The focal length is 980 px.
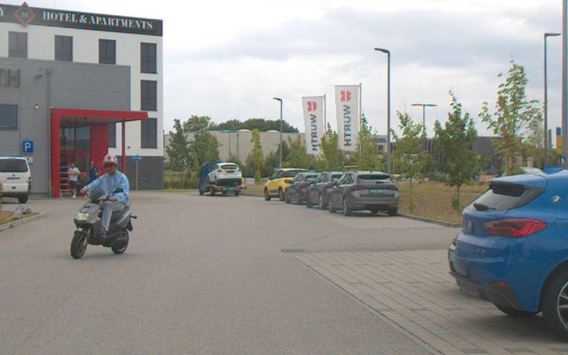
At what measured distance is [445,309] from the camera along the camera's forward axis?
11.0 meters

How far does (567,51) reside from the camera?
65.9ft

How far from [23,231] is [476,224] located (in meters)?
15.6

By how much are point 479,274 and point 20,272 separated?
274 inches

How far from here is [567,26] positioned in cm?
2007

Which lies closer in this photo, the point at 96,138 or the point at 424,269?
the point at 424,269

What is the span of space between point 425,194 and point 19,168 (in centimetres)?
2562

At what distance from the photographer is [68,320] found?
950cm

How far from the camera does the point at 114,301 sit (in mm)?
10900

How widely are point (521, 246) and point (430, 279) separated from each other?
15.4 ft

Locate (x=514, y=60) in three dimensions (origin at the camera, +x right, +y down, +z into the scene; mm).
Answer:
(8399, -4084, 36556)

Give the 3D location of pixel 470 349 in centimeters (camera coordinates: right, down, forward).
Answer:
(160, 142, 864)

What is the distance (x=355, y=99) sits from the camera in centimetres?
6133

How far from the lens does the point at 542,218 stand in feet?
30.0

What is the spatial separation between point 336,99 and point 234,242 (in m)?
41.2

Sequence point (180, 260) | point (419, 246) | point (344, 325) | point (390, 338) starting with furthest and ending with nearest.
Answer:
point (419, 246) → point (180, 260) → point (344, 325) → point (390, 338)

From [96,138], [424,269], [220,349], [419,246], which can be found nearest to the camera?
[220,349]

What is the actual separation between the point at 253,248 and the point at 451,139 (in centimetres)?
2540

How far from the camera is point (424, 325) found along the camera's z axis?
9945 millimetres

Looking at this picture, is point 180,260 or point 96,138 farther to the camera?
point 96,138

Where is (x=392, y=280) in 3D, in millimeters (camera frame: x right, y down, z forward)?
(1501, 1361, 13806)

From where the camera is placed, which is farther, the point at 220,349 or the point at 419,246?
the point at 419,246

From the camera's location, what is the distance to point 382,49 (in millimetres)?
38092
